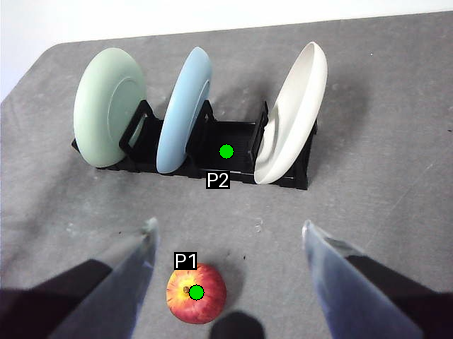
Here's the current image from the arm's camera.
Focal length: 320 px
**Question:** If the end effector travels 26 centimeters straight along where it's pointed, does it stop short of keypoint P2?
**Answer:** yep

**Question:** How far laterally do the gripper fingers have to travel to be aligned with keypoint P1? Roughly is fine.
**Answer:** 4 centimeters left or so.

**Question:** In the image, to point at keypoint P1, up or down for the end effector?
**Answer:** Direction: down.

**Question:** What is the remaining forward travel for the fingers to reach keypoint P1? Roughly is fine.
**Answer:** Roughly 18 centimeters.

